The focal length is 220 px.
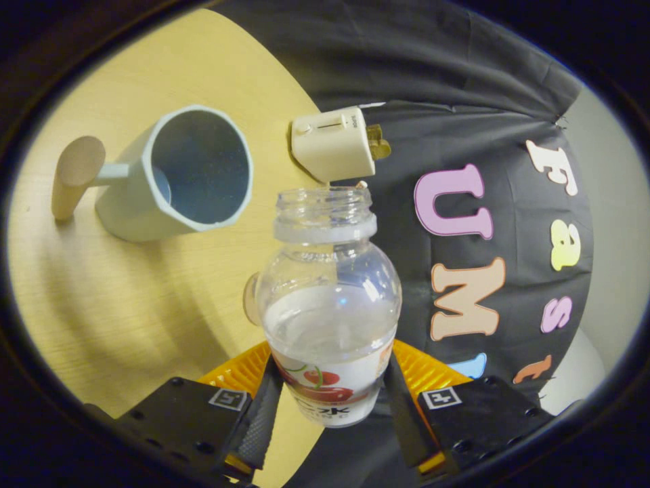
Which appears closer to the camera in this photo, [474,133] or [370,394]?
[370,394]

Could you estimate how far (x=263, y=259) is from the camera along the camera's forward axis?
332mm

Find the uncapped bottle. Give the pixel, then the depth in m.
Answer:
(329, 305), 0.082 m

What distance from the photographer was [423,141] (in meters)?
0.765

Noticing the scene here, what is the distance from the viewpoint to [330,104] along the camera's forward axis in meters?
0.818

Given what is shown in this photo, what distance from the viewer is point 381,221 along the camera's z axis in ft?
2.641

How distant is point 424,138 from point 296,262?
3.113 ft

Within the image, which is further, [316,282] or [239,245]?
[239,245]

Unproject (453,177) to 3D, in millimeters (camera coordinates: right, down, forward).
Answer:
(493, -305, 725)

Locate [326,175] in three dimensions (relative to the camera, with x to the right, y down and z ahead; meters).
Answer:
(0.001, -0.201, 0.540)

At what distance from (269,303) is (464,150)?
979 mm

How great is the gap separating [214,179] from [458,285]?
827 millimetres

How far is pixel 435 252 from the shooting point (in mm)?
733

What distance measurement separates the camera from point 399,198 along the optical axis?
2.588 feet

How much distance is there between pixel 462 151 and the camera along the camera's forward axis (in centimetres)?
71.1

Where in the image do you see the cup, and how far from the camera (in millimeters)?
[184,176], 137 millimeters

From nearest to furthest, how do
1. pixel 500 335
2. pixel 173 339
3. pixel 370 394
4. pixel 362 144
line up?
pixel 370 394 → pixel 173 339 → pixel 362 144 → pixel 500 335

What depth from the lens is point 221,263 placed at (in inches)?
9.65

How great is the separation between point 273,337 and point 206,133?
0.453 ft
